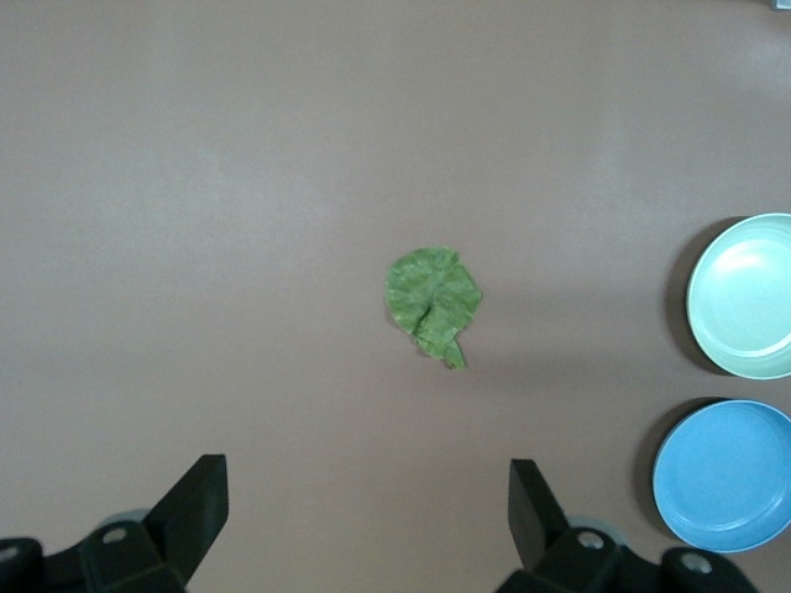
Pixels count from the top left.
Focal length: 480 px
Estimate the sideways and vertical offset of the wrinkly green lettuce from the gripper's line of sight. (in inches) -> right: 1.9 inches; up: 1.3 inches
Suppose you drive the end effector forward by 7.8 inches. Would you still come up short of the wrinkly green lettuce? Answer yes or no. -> yes
